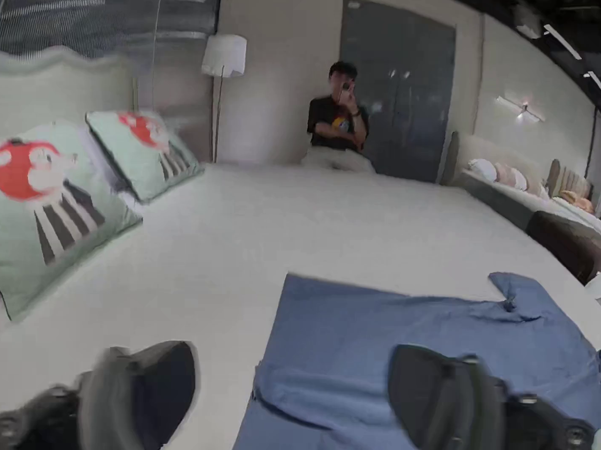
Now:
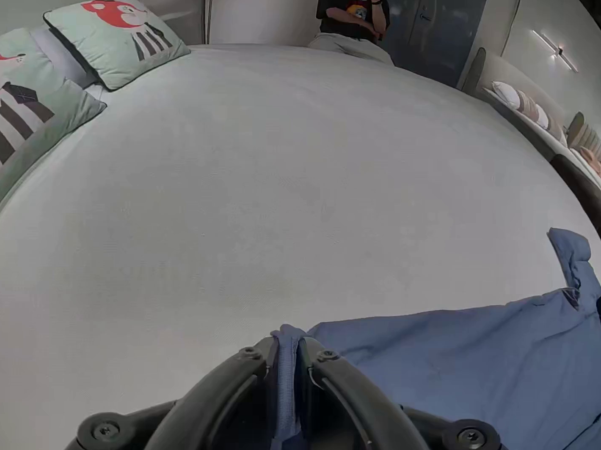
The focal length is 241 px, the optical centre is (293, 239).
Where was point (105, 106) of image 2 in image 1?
[142, 219]
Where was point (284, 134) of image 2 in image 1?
[281, 258]
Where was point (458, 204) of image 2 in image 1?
[406, 295]
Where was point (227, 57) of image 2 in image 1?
[235, 180]
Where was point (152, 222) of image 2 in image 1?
[197, 315]
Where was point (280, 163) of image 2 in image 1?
[278, 280]
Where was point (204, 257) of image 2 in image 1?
[232, 338]
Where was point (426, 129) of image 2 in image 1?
[390, 237]
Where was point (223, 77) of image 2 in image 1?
[234, 203]
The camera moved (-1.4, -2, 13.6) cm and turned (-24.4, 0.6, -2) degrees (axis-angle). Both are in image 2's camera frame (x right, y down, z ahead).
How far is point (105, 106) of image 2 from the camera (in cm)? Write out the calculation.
Same point in image 1: (142, 219)
Lens distortion: too large to triangulate
Depth by eye ≈ 35.2 cm
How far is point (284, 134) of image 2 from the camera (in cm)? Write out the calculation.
Same point in image 1: (281, 258)
Lens distortion: too large to triangulate
Depth by eye ≈ 29.9 cm
